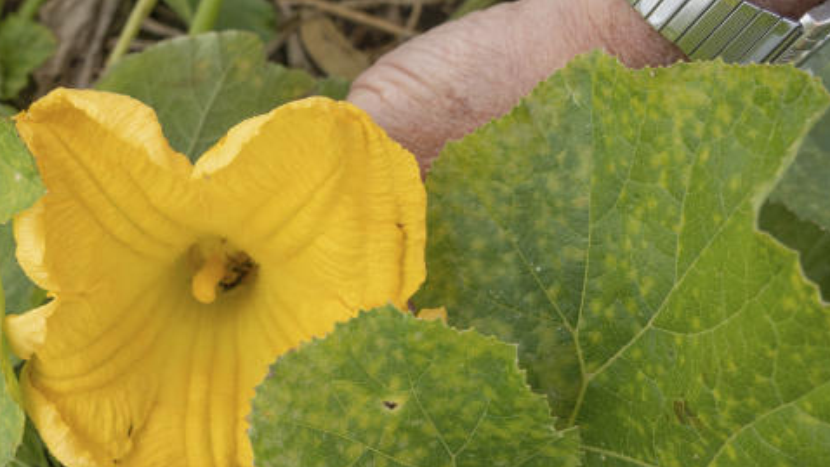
What's the depth of pixel (x=452, y=106) in this frame? (in mm) Digits only.
454
I need the actual distance from the yellow pumpkin blossom located at (x=195, y=280) to pixel (x=209, y=70), not the on-screen one. (in mm) Digits only.
99
Pixel (x=780, y=94) or the yellow pumpkin blossom: which one is nearer the camera?
pixel (x=780, y=94)
I'd like the distance from the camera to pixel (x=638, y=106). (in mm) Digits only.
374
Pixel (x=209, y=70) is how far from the camera? (in mm) Digits only.
483
